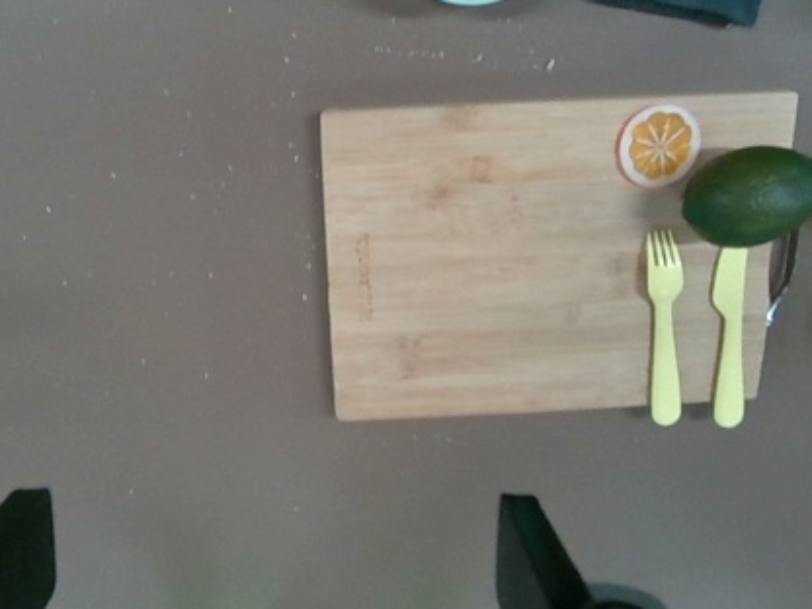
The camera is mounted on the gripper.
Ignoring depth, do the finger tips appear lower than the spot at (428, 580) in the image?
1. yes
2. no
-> 2. no
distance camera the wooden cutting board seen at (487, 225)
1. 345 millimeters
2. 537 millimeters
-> 2. 537 millimeters
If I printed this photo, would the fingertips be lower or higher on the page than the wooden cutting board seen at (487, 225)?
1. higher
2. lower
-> 2. lower
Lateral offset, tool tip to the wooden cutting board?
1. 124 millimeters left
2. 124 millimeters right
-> 2. 124 millimeters right
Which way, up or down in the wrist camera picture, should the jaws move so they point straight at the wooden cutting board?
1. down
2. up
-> 2. up
